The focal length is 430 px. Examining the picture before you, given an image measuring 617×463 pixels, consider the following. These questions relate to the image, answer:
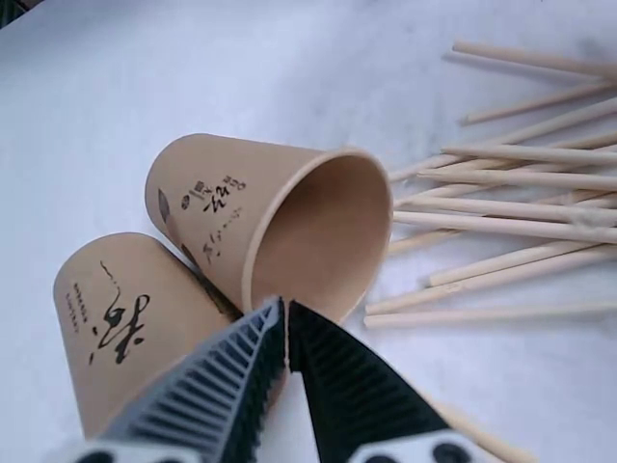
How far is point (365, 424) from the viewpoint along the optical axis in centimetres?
8.3

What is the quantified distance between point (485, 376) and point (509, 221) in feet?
0.206

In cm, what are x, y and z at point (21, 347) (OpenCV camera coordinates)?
(-16.3, 6.6, 24.9)

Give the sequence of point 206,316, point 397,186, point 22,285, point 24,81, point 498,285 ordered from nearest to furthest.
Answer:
point 206,316 → point 498,285 → point 397,186 → point 22,285 → point 24,81

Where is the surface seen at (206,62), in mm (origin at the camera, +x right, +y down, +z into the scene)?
(-67, -111, 286)

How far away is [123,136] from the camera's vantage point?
11.32 inches

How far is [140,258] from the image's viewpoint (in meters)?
0.172

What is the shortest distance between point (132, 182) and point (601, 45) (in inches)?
10.09

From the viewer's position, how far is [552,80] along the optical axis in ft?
0.649

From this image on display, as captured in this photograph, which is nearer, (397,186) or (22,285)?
(397,186)

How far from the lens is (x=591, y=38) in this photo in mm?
199

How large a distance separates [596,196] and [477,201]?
44mm

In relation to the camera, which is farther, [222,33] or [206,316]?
[222,33]

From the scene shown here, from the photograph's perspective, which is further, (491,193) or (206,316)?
(491,193)

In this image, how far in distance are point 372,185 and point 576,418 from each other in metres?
0.106

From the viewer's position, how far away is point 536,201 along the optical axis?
0.597ft

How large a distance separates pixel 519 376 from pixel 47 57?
0.406 metres

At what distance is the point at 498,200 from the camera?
0.188 metres

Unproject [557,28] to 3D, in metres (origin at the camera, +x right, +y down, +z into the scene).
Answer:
(0.118, -0.097, 0.207)

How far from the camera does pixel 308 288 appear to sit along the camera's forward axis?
0.182m

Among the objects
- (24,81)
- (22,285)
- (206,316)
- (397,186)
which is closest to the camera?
(206,316)

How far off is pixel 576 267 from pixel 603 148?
5.4 centimetres

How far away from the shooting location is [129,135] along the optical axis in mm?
286
